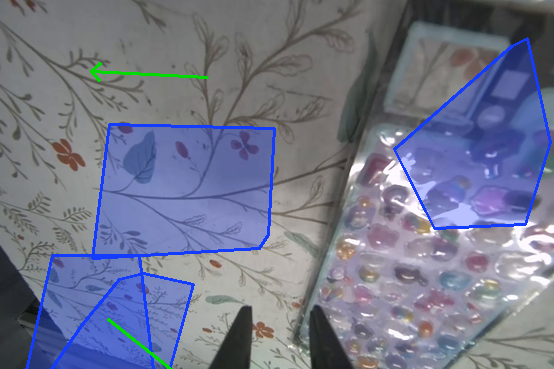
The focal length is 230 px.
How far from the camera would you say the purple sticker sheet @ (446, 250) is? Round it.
0.10 m

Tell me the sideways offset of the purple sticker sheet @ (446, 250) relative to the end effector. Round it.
0.08 m right

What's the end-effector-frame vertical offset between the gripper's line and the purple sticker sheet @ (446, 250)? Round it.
0.02 m up

